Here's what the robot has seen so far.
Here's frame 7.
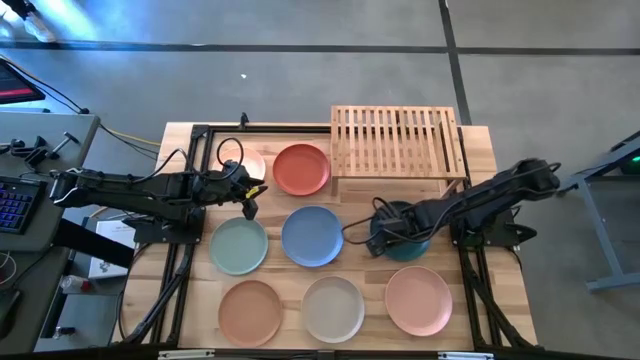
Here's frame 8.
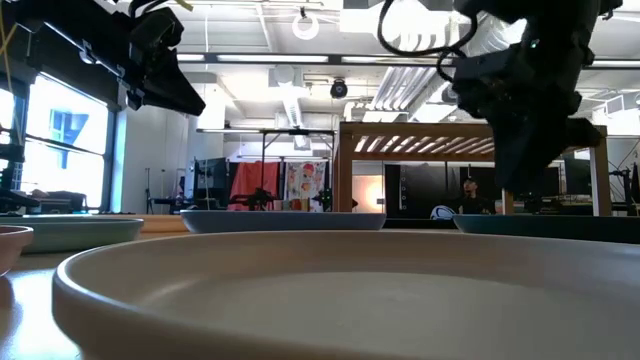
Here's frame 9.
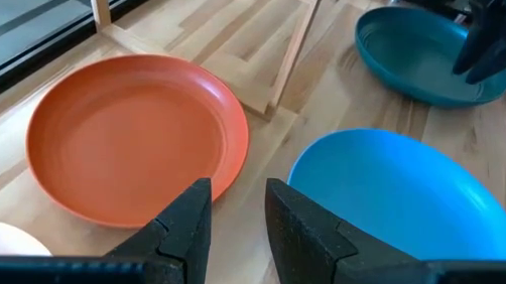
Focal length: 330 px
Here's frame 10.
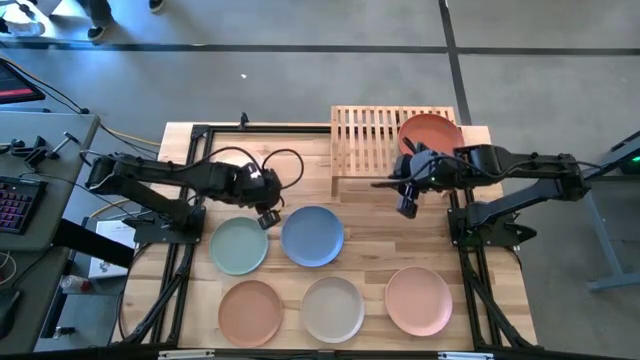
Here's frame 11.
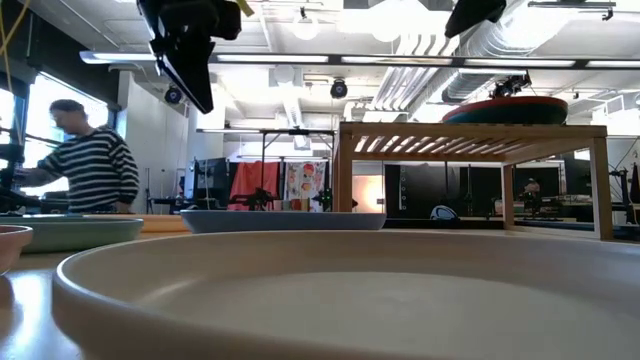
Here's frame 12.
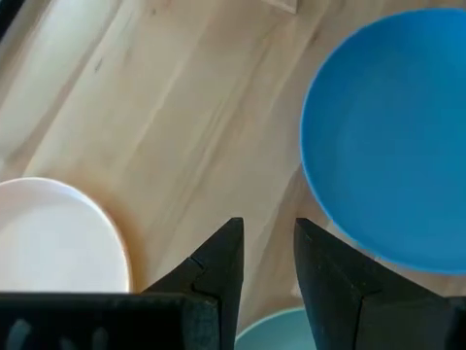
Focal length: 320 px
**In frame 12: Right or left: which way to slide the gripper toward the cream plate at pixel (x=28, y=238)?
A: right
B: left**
B: left

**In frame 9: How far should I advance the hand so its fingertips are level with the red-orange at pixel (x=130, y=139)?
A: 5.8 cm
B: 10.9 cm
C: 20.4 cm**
C: 20.4 cm

